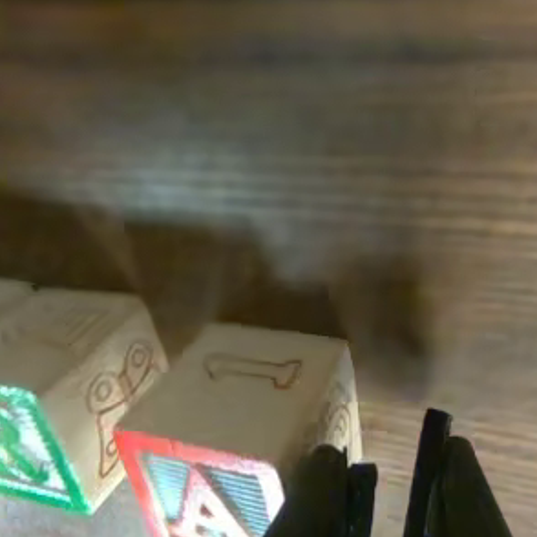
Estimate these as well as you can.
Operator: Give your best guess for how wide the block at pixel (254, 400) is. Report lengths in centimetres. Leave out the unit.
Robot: 4.4
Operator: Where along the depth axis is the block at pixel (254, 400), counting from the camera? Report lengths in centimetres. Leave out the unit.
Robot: 9.6
